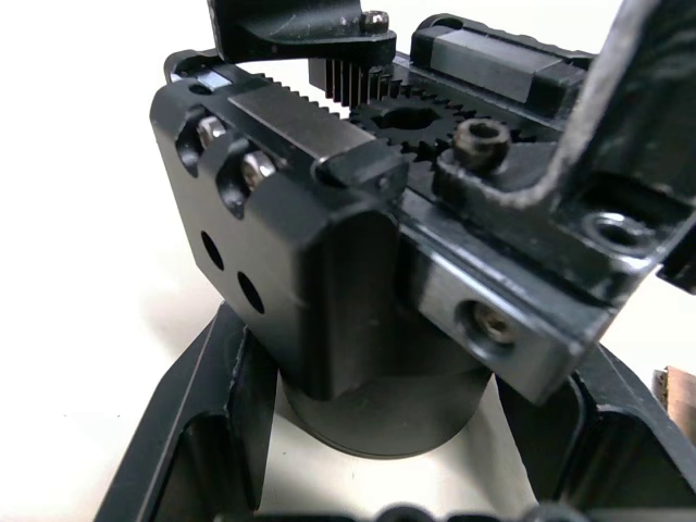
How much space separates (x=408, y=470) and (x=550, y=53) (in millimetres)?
78

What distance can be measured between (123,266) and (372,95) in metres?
0.08

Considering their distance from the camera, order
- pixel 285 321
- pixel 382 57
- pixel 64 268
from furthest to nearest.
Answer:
pixel 64 268
pixel 382 57
pixel 285 321

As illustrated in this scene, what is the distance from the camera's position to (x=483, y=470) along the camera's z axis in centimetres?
8.5

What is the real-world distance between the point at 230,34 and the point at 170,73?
0.01 metres

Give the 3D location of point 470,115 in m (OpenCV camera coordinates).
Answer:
(0.018, -0.021, 0.061)

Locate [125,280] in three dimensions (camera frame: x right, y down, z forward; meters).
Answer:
(-0.058, 0.006, 0.111)

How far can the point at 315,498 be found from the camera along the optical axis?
80 mm

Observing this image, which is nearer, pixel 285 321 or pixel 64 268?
pixel 285 321

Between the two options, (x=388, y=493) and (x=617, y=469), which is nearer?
(x=617, y=469)

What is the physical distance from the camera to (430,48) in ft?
0.23

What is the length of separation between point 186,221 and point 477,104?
0.152 feet

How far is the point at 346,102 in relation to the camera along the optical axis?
8.0 centimetres

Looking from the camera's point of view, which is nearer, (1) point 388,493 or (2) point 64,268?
(1) point 388,493

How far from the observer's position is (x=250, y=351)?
68 millimetres

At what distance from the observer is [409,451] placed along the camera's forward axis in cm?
8.5

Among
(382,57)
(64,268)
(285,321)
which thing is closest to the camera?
(285,321)

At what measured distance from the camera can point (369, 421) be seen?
7.2cm

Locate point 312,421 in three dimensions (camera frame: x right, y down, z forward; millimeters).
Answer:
(-7, 33, 85)

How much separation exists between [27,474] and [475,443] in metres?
0.09

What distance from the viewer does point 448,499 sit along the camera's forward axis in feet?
0.26

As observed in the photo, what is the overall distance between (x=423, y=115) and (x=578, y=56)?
0.03 m

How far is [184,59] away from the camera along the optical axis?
63 mm
